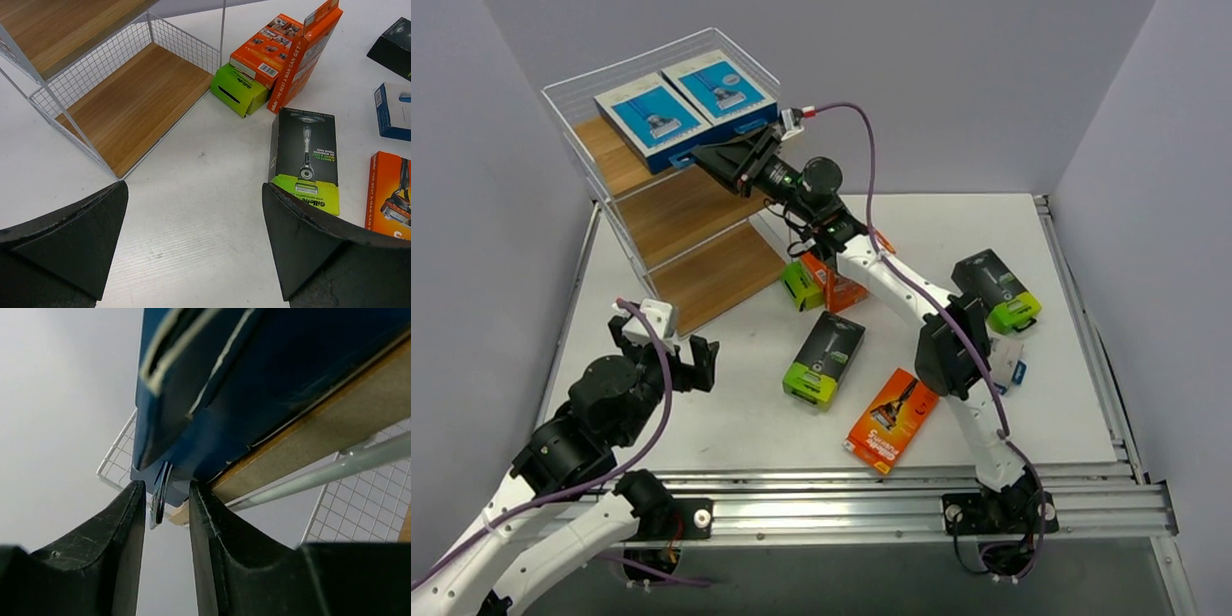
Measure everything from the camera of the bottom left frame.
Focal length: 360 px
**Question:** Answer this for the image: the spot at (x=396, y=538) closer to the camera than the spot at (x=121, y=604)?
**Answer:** No

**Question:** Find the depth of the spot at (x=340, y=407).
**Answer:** The spot at (x=340, y=407) sits about 2.3 inches away.

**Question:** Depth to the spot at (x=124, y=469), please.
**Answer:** 11.2 inches.

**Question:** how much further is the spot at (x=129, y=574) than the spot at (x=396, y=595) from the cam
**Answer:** Close to 2.6 inches.

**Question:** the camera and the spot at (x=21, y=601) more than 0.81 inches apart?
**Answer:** Yes

